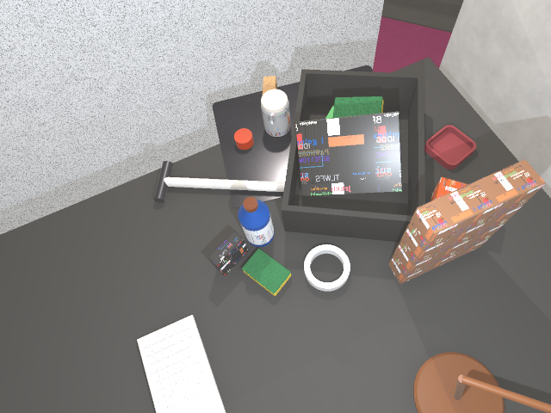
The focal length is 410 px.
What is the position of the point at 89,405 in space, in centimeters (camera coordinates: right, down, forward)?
(-38.9, 41.8, 86.5)

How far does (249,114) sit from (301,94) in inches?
7.76

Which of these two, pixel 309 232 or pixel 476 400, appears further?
pixel 309 232

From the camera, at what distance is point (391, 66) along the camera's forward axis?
2357 millimetres

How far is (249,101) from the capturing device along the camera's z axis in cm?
117.7

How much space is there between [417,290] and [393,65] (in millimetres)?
1792

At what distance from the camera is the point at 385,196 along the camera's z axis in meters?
1.007

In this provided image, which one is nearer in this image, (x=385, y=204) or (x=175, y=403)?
(x=175, y=403)

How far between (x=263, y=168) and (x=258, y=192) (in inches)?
2.81

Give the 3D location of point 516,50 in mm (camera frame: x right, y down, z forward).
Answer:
(571, -369, 975)

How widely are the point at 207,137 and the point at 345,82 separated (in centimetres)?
62.8

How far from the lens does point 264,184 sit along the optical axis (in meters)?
1.026

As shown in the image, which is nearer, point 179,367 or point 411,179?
point 179,367

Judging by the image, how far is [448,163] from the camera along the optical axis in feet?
3.322

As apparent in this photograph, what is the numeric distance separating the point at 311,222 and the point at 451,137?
0.454m

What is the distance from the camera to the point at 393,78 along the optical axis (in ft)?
3.352

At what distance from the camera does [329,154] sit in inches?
35.92

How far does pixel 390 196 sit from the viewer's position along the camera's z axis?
1005 mm

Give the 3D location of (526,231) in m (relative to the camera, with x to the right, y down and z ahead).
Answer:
(0.574, 0.056, 0.943)

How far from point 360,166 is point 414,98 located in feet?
0.904

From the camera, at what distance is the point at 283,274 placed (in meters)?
0.922
